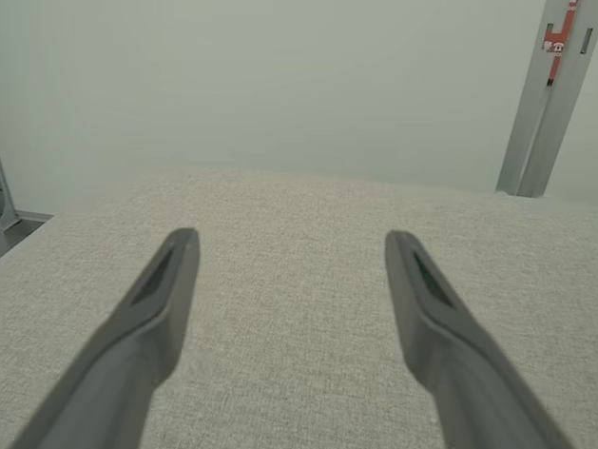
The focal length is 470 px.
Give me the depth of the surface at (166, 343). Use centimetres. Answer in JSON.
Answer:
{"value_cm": 8.2}
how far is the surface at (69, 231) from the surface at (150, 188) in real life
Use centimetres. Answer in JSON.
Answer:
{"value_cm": 9.5}
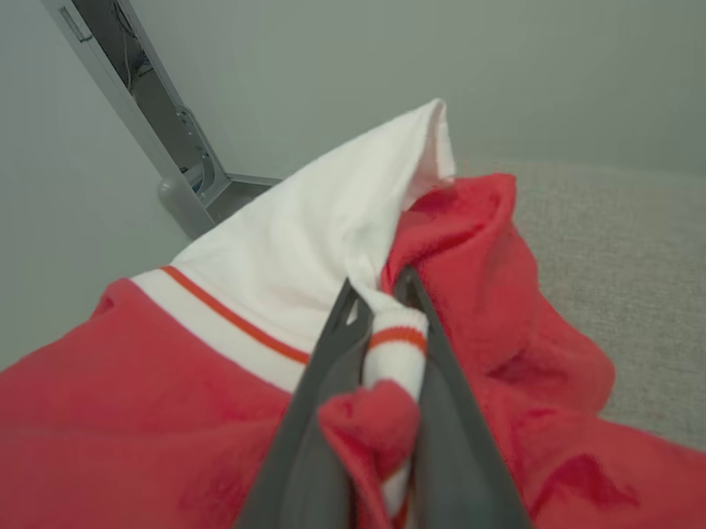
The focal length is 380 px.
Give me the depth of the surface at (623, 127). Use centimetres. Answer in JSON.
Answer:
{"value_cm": 43.3}
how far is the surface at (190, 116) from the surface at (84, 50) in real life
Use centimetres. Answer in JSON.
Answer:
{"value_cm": 32.8}
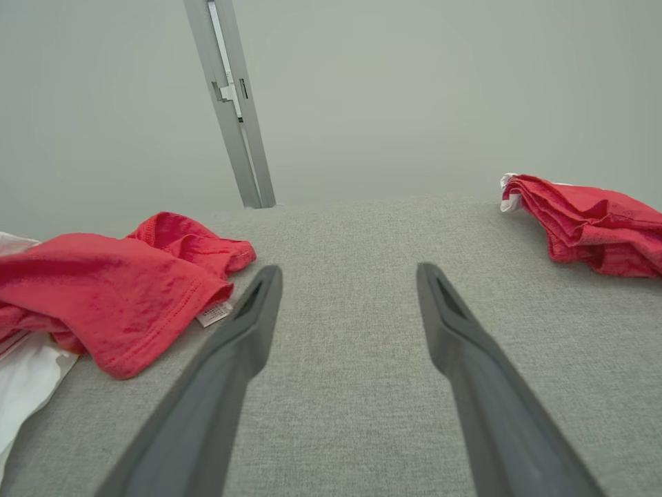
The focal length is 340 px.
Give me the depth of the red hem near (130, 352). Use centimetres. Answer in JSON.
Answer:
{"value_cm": 22.8}
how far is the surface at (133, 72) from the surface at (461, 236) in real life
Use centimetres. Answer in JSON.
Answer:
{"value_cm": 66.8}
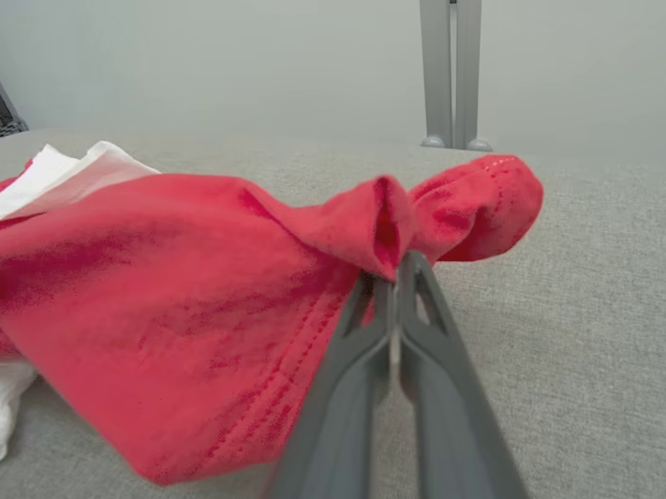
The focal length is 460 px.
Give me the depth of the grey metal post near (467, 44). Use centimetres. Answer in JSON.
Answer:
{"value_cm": 57.4}
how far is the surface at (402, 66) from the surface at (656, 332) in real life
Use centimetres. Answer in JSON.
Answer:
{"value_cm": 52.8}
